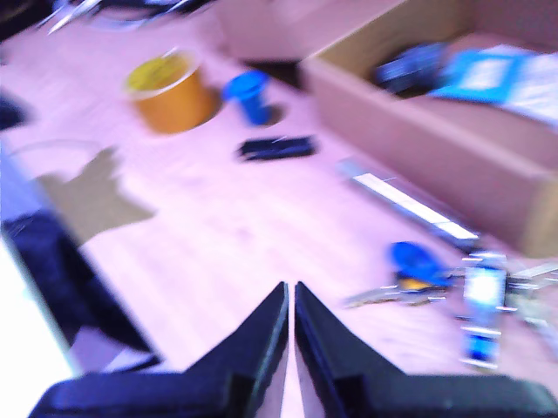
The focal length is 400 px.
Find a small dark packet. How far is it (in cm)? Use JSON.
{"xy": [282, 147], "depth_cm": 34.8}
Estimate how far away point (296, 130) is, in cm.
37.5
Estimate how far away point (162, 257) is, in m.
0.31
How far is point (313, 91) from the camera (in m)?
0.33
